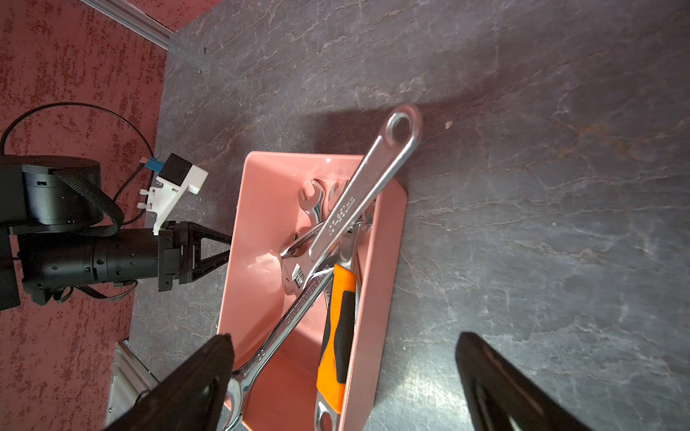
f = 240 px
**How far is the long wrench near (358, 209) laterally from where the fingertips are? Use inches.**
Right 0.5 in.

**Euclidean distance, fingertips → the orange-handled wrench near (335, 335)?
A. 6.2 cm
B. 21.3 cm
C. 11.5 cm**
C.

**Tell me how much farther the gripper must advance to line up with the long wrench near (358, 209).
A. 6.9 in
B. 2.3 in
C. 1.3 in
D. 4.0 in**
D.

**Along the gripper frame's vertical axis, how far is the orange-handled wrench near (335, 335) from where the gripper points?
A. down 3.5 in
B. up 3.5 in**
A.

